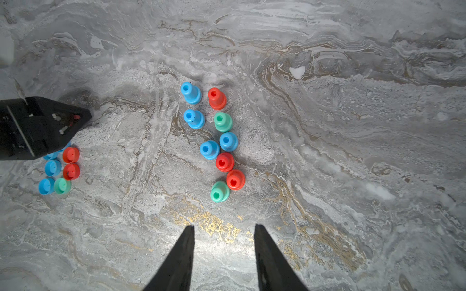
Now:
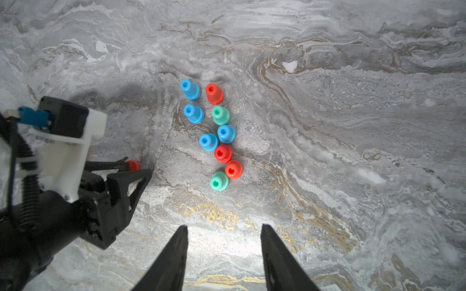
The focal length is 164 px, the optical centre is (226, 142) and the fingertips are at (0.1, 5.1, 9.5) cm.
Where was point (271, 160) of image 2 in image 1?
[275, 171]
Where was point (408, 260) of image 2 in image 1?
[416, 281]
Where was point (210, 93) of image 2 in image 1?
[212, 98]
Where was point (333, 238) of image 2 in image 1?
[338, 255]
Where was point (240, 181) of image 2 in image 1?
[241, 192]
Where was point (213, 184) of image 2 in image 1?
[213, 196]
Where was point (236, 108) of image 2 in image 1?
[239, 114]
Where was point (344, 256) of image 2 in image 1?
[349, 275]
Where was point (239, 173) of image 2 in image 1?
[242, 184]
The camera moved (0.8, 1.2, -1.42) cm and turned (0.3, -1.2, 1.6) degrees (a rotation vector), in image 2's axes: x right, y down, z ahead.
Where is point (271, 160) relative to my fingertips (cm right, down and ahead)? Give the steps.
In image 1: (275, 171)
Lens distortion: small, but non-square pixels can throw off triangulation
Estimated depth ≈ 24.2 cm
Right of the camera ≈ 6.8 cm
Down from the camera ≈ 2.5 cm
From the fingertips = (right, down, depth) − fingertips = (6.8, 2.5, 24.2) − (0.1, 5.1, 9.5) = (6.7, -2.6, 14.7) cm
Between the fingers? no
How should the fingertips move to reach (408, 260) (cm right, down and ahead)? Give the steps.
In image 1: (416, 281)
Lens distortion: small
Without the rotation = (416, 281) rotated by (-0.3, 1.2, -1.6) degrees = (429, 280)
Parallax in x = 429 − 408 = 21 px
Pixels from centre = 429 − 226 = 203 px
Depth = (focal length × move right − pixels from centre × move ahead) / parallax = (164 × 0.8 − 203 × (-1.42)) / 21 = (131.2 − (-288.26)) / 21 = 419.46 / 21 = 20.0 cm
Right of the camera ≈ 22.3 cm
Down from the camera ≈ 13.5 cm
From the fingertips = (right, down, depth) − fingertips = (22.3, 13.5, 20.0) − (0.1, 5.1, 9.5) = (22.2, 8.4, 10.5) cm
Between the fingers? no
